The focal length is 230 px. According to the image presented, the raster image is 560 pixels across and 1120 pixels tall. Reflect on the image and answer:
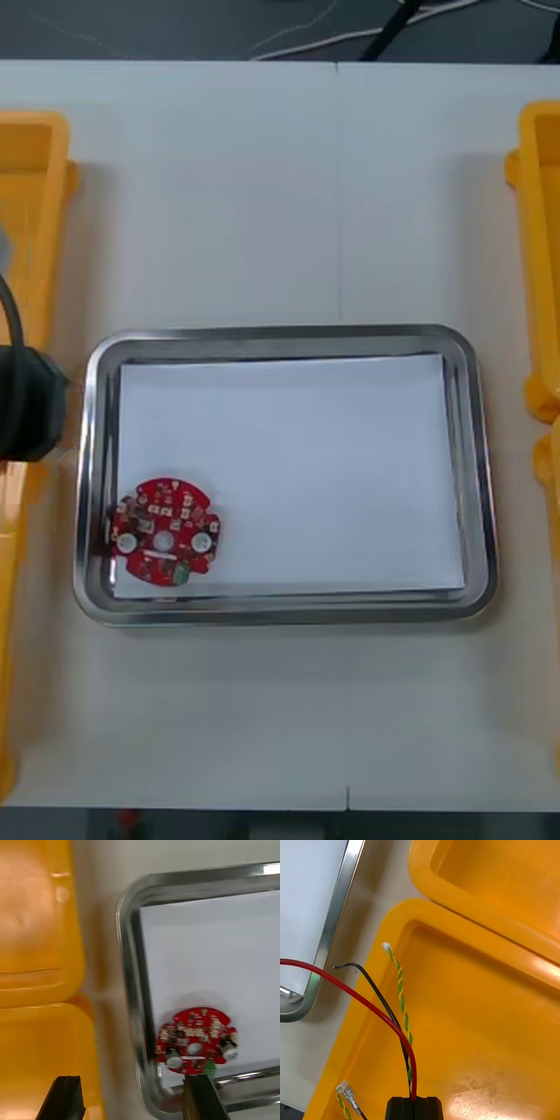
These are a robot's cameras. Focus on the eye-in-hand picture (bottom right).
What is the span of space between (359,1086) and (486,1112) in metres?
0.166

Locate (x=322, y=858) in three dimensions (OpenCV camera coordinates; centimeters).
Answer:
(-9.3, -11.6, 22.2)

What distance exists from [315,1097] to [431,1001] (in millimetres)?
150

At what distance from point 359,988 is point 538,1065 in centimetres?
22.5

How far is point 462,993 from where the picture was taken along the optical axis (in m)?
0.249

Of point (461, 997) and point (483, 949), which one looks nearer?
point (483, 949)

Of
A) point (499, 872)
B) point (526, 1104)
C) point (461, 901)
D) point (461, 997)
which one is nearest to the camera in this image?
point (461, 901)

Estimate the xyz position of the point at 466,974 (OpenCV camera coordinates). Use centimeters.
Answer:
(4.9, -0.5, 24.4)

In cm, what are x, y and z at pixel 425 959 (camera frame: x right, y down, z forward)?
(0.6, -2.1, 24.2)

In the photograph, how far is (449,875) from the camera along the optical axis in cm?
22.2

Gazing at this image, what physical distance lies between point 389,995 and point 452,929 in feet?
0.373

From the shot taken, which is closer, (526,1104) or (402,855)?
(402,855)

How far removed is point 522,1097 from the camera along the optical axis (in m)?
0.276

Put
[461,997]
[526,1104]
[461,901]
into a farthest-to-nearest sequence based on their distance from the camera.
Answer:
[526,1104], [461,997], [461,901]

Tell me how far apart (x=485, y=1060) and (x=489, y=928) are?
0.164 meters

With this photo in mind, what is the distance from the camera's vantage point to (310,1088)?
291mm

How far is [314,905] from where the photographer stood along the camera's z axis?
0.232m

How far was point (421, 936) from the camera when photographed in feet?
0.777

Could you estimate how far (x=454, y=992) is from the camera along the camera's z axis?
0.816ft

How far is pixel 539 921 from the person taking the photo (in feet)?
0.749

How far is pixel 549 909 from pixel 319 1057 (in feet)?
1.000

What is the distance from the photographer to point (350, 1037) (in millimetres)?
195

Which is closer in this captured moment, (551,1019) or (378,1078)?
(551,1019)
